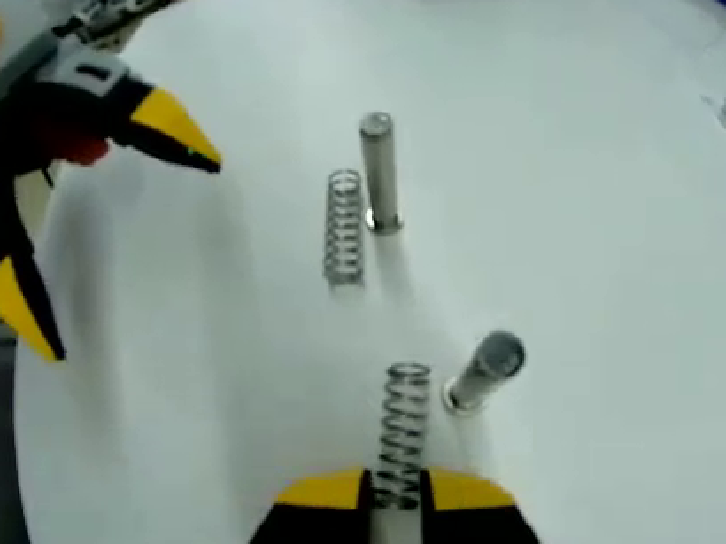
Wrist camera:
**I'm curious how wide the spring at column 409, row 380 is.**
approximately 16 mm

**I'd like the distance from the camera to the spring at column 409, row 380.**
approximately 136 mm

